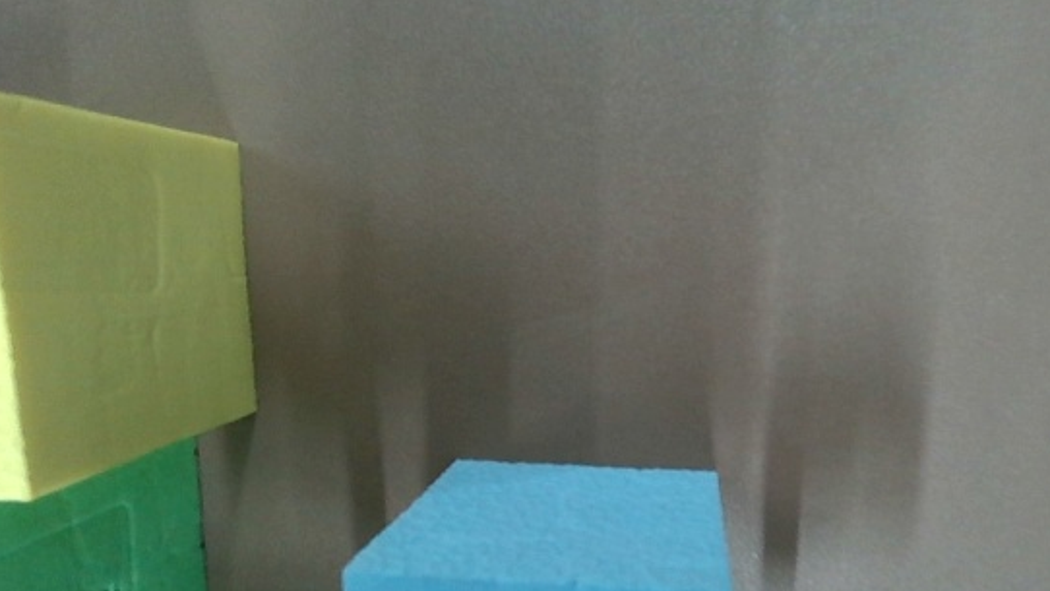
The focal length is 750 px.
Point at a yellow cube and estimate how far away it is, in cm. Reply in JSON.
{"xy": [121, 349], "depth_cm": 13.1}
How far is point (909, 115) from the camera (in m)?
0.149
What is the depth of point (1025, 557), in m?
0.161
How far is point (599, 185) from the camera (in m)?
0.156
